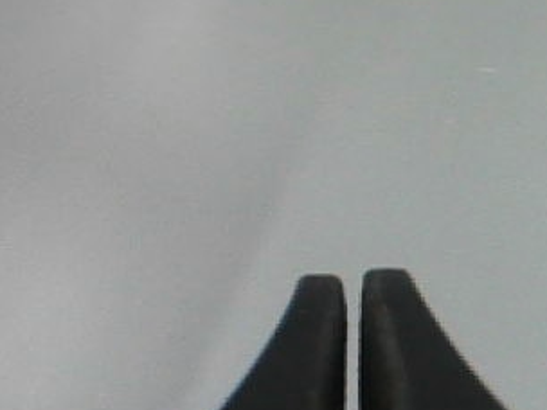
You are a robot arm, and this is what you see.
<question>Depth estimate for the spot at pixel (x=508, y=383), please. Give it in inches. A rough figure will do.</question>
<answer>50 in</answer>
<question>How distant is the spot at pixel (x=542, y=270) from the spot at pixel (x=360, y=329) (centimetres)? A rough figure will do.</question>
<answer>133 cm</answer>
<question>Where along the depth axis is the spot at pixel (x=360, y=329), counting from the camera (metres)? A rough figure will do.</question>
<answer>0.11 m</answer>
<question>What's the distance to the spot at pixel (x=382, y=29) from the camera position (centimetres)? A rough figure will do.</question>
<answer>165 cm</answer>
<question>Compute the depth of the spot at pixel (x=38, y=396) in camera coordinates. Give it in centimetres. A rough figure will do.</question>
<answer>120 cm</answer>
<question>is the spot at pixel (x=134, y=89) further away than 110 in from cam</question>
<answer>No</answer>
